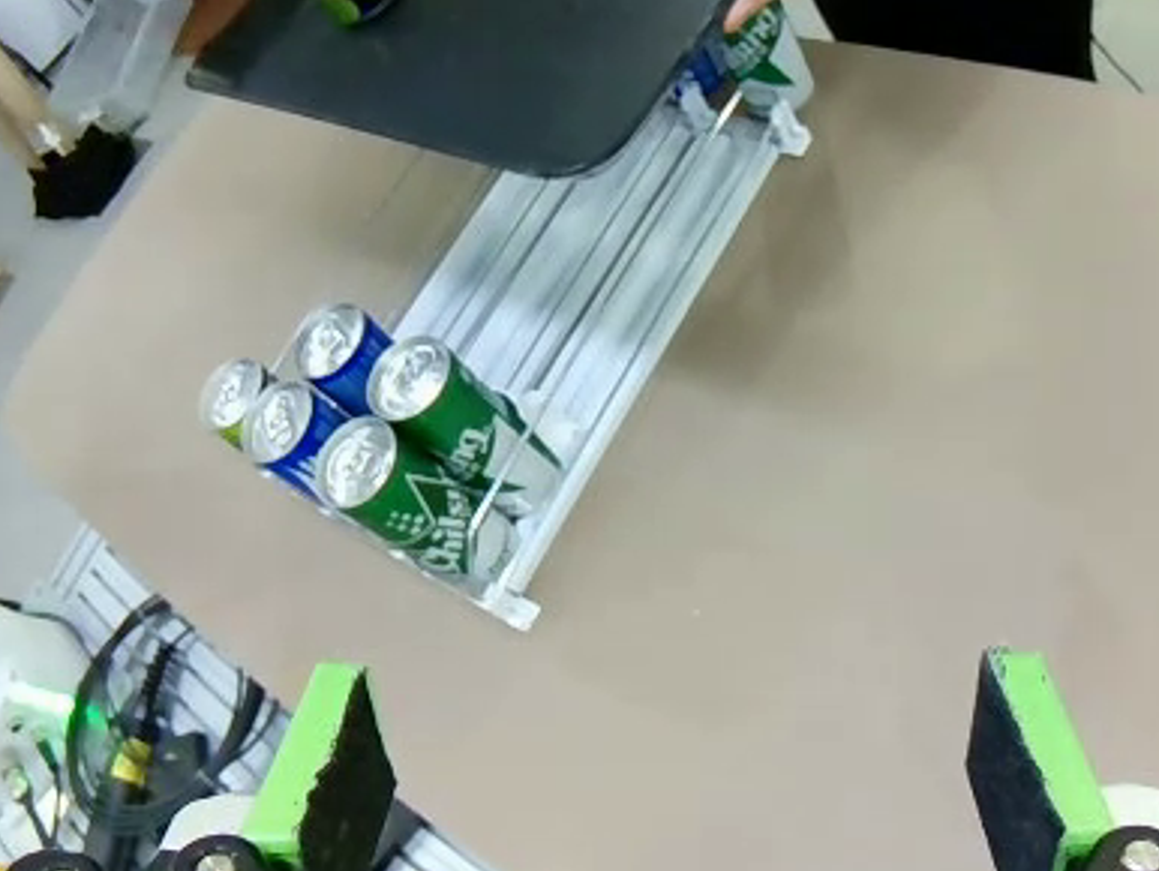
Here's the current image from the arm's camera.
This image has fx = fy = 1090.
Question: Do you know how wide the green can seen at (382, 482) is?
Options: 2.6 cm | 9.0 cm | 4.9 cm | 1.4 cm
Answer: 4.9 cm

